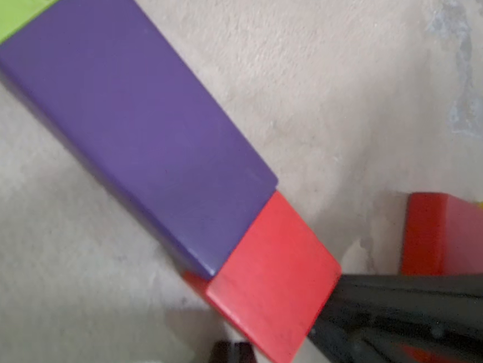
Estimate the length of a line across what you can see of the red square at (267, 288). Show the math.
True size: about 2.9 cm
Edges: (231, 324), (317, 239)
Size in pixels = sqrt((317 - 231)^2 + (324 - 239)^2) = 121 px
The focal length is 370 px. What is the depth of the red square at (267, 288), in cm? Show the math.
Distance = focal length * true size / size in pixels = 370 * 2.9 / 121 = 8.9 cm
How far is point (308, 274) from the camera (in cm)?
9.5
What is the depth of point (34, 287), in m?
0.079
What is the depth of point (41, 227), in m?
0.080
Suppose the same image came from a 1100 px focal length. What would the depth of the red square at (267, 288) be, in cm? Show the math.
Distance = focal length * true size / size in pixels = 1100 * 2.9 / 121 = 26.4 cm
